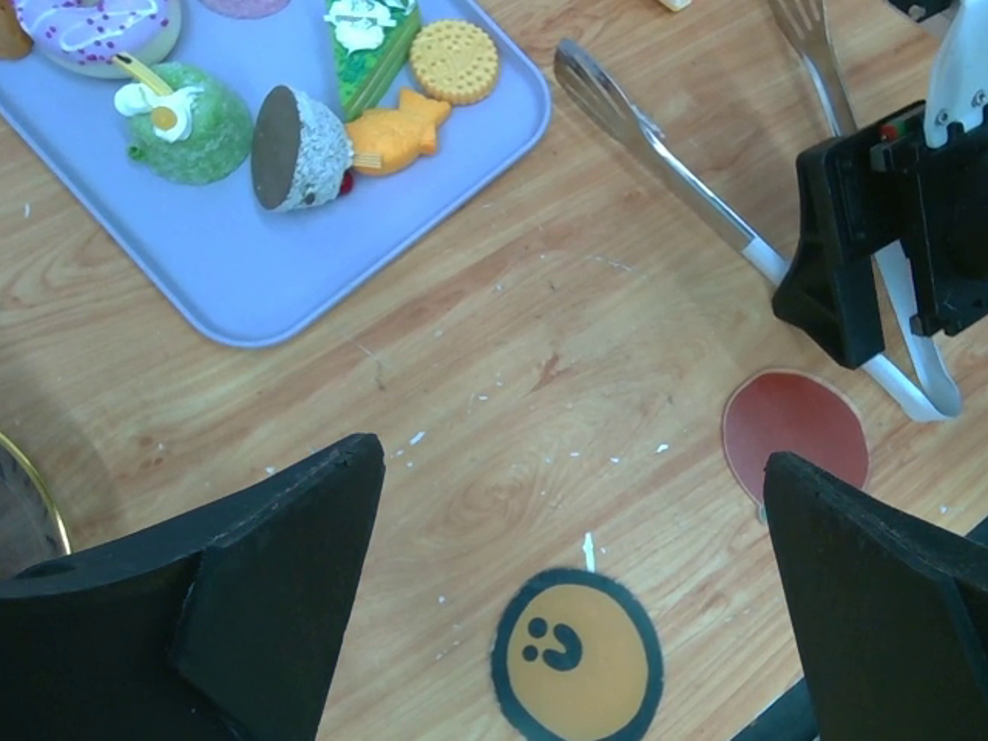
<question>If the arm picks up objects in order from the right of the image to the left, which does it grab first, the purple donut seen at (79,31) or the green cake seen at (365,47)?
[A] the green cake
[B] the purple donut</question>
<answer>A</answer>
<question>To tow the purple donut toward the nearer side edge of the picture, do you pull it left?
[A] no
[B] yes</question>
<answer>B</answer>
